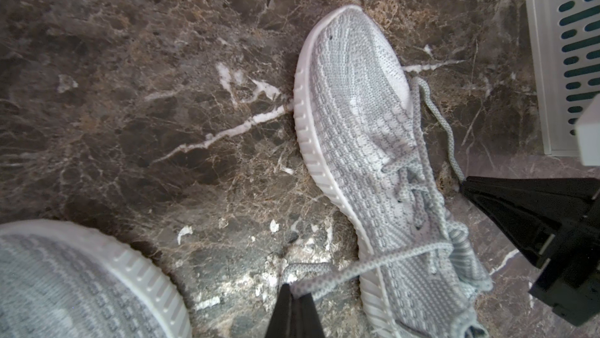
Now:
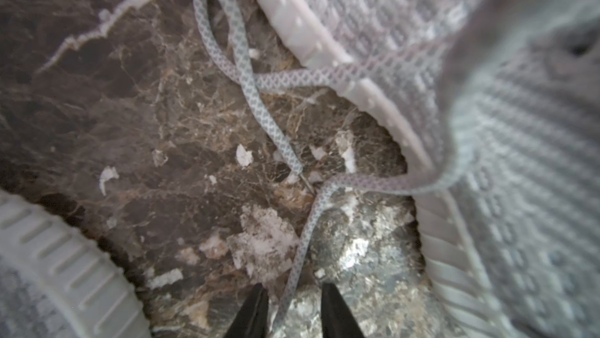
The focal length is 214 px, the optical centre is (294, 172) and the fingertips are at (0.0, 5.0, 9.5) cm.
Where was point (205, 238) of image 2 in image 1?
[240, 276]
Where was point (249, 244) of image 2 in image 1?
[267, 280]
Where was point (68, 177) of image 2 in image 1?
[156, 231]
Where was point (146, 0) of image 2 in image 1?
[236, 133]
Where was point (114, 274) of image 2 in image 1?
[179, 300]
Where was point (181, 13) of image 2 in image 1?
[255, 143]
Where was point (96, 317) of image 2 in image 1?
[177, 329]
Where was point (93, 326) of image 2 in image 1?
[177, 335]
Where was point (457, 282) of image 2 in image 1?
[375, 303]
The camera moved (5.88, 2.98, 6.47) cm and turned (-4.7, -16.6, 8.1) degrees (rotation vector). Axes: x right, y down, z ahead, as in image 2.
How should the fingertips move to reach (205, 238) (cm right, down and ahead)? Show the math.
Match in image 1: (240, 276)
Lens distortion: small
Without the rotation = (240, 276) rotated by (4.7, 16.6, -8.1) degrees = (317, 255)
Shift in x = 317 - 205 = 112 px
Pixels from centre = 317 - 294 = 23 px
Depth = (focal length · move right - pixels from centre · move ahead) / shift = (214 · 5.88 - 23 · 6.47) / 112 = (1258.32 - 148.81) / 112 = 1109.51 / 112 = 9.9 cm
Right of the camera ≈ -4.1 cm
Down from the camera ≈ 2.9 cm
From the fingertips = (right, down, depth) - fingertips = (-4.1, 2.9, 9.9) - (0.0, 5.0, 9.5) = (-4.1, -2.1, 0.4) cm
Would the fingertips close on that exact spot? maybe
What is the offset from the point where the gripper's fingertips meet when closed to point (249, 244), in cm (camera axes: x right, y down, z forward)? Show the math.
Match in image 1: (267, 280)
Lens distortion: small
Without the rotation = (267, 280) rotated by (4.7, 16.6, -8.1) degrees = (343, 259)
Shift in x = 343 - 249 = 94 px
Pixels from centre = 343 - 294 = 49 px
Depth = (focal length · move right - pixels from centre · move ahead) / shift = (214 · 5.88 - 49 · 6.47) / 94 = (1258.32 - 317.03) / 94 = 941.29 / 94 = 10.0 cm
Right of the camera ≈ -2.1 cm
Down from the camera ≈ 3.1 cm
From the fingertips = (right, down, depth) - fingertips = (-2.1, 3.1, 10.0) - (0.0, 5.0, 9.5) = (-2.1, -1.9, 0.5) cm
Would the fingertips close on that exact spot? maybe
